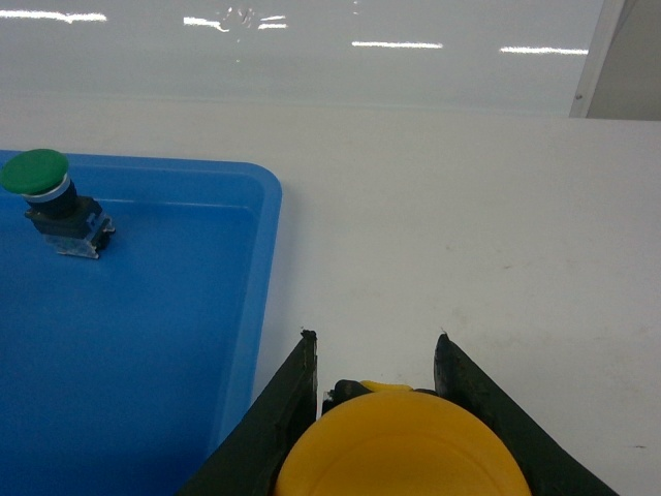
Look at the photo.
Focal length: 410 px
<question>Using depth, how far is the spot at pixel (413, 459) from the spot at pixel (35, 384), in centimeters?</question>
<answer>Approximately 27.7 cm.</answer>
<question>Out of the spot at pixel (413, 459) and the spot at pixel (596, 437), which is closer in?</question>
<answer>The spot at pixel (413, 459) is closer.</answer>
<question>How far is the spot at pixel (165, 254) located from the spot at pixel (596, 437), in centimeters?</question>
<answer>About 30.8 cm apart.</answer>
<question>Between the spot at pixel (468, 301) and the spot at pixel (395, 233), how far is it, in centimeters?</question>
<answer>Around 8.0 cm.</answer>
